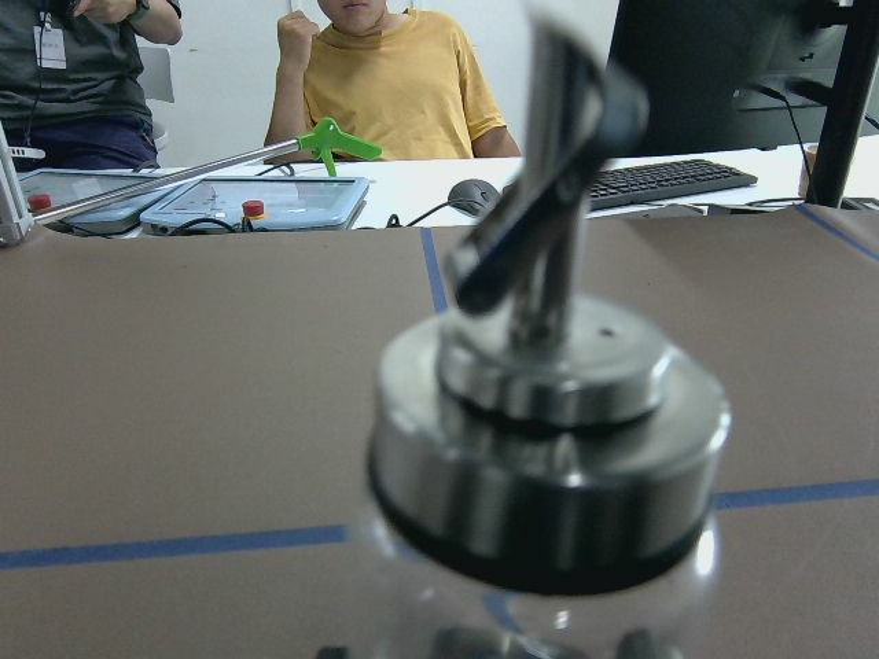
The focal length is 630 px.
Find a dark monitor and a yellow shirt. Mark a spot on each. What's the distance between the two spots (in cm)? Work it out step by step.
Dark monitor: at (713, 76), depth: about 73.1 cm
Yellow shirt: at (392, 89), depth: about 143.7 cm
Offset in the image plane: about 49.2 cm
Depth offset = 143.7 - 73.1 = 70.6 cm
Straight-line distance = sqrt(offset in the image plane^2 + depth offset^2) = sqrt(49.2^2 + 70.6^2) = 86.1 cm
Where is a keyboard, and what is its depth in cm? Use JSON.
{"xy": [673, 181], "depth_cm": 108.9}
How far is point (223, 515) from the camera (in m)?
0.295
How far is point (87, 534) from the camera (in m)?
0.284
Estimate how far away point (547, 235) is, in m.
0.234
